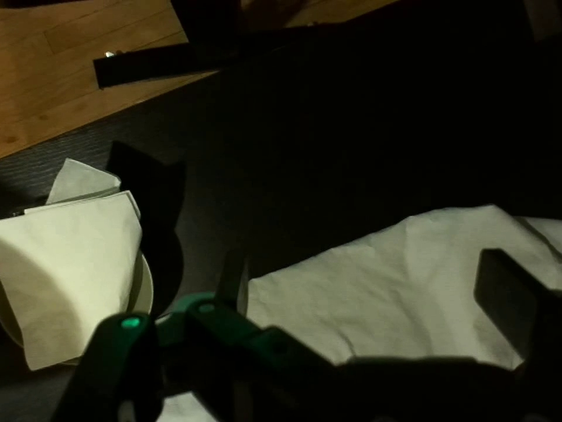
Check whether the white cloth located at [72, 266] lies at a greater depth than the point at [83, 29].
No.
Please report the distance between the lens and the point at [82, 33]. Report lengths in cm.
About 126.6 centimeters.
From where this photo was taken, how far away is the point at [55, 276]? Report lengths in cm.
That's 44.8 centimeters.
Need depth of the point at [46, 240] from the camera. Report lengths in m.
The camera is 0.432 meters from the point at [46, 240].
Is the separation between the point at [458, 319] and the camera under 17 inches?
No.
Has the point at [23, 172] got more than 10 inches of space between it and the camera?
Yes.
